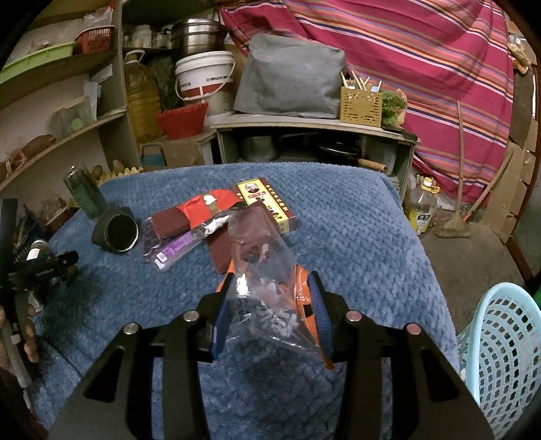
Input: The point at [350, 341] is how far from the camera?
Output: Its depth is about 6.3 cm.
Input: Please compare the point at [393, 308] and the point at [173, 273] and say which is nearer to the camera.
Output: The point at [393, 308] is closer.
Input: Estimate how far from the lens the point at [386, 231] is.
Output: The depth is 24.5 cm.
